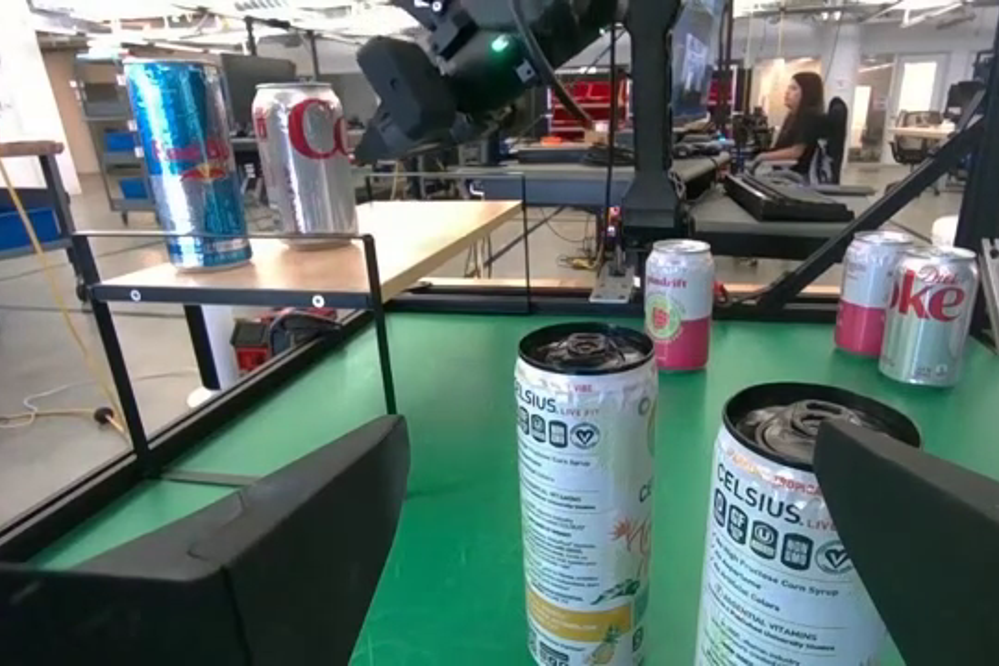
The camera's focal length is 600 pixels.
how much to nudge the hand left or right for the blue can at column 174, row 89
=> Left: 9.7 in
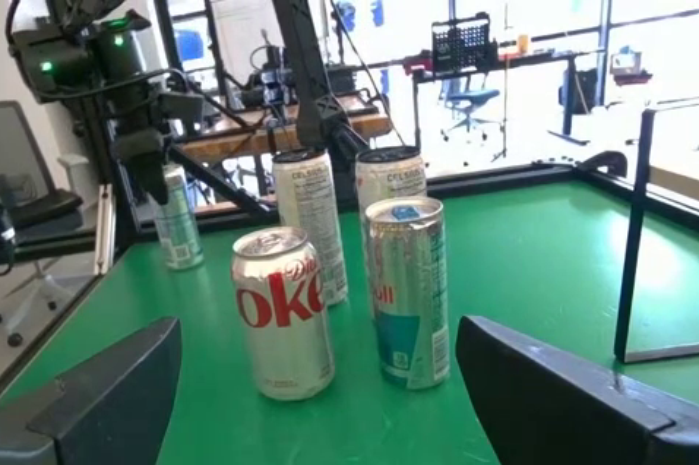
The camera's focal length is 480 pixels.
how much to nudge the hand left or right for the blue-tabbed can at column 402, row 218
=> Right: 2.6 in
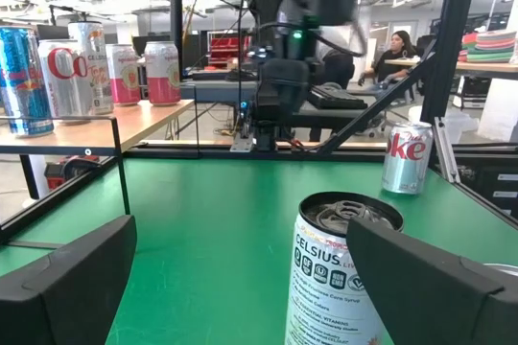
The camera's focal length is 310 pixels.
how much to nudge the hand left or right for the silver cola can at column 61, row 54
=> Left: 9.0 in
